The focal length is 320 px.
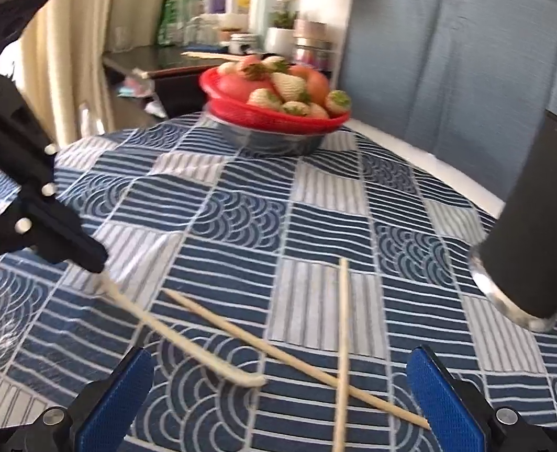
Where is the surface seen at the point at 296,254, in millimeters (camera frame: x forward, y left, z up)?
(237, -13, -21)

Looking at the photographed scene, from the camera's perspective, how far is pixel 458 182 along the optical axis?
41.0 centimetres

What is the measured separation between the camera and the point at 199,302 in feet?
0.62

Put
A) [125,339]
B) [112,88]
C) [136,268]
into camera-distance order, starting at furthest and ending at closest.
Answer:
1. [112,88]
2. [136,268]
3. [125,339]

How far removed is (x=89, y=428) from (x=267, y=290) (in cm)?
15.2

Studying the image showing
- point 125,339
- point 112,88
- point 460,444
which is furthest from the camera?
point 112,88

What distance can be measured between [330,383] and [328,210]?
0.17 m

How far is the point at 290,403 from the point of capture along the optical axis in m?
0.14

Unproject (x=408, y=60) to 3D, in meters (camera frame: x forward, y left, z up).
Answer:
(0.442, -0.208, 0.272)

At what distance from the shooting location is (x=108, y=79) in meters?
0.79

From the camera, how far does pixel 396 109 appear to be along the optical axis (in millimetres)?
494

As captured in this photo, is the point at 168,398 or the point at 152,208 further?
the point at 152,208

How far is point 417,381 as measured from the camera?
95 mm

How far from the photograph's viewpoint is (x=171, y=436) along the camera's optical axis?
120 mm

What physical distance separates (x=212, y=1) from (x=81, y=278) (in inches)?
32.01

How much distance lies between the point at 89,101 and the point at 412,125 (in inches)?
34.15

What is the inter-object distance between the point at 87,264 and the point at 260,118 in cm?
21.7

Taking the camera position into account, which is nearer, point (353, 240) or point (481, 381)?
point (481, 381)

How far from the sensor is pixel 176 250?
22.4cm

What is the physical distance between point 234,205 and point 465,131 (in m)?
0.36

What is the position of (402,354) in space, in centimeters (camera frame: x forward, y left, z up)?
(17.6, -7.7, -7.7)

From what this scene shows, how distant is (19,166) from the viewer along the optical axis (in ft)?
0.42

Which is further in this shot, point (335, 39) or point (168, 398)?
point (335, 39)
